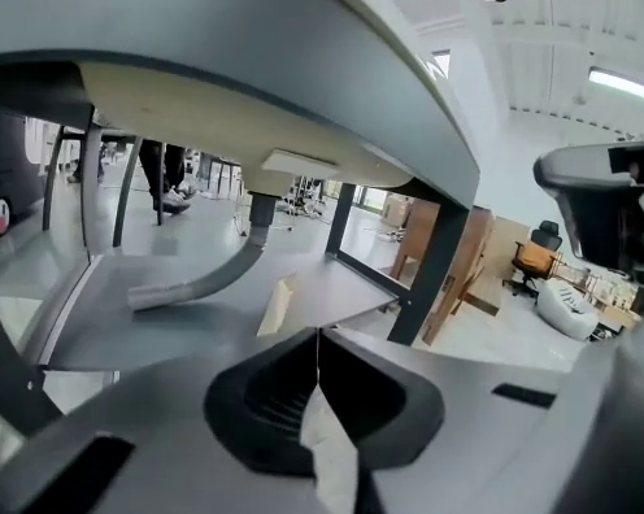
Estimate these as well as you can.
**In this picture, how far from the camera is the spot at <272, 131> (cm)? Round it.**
It's 13 centimetres away.

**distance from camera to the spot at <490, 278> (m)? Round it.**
Close to 2.30 metres.

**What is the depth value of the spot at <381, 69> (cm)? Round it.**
9 centimetres or so.

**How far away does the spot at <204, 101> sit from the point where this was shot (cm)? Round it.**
I'd estimate 9 centimetres.

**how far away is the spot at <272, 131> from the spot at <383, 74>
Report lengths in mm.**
About 93 millimetres apart.

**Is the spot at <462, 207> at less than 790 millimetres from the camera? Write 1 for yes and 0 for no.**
1

